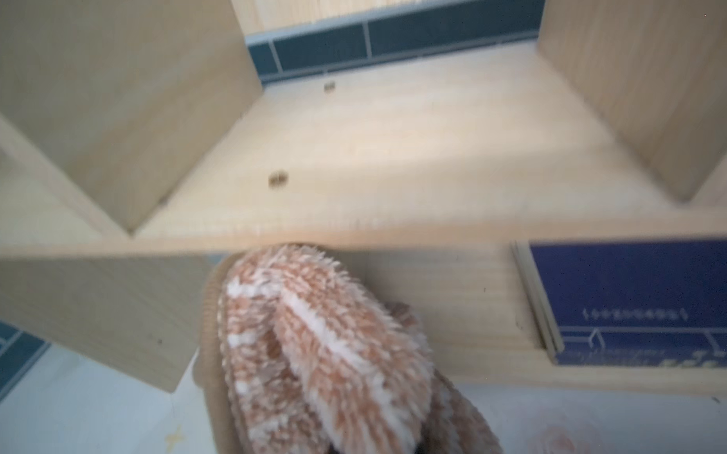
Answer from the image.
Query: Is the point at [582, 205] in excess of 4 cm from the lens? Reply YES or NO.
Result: YES
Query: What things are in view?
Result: A wooden shelf, a fluffy brown and white item, a dark blue book or box, and green tiles.
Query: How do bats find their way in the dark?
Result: Many bats make high-pitched calls and listen for the echoes.
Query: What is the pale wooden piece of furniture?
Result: Shelf
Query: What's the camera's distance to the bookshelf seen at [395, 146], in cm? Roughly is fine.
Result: 11 cm
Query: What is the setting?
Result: It's a light wooden shelf unit standing on a pale surface, with dark green tiles behind it.
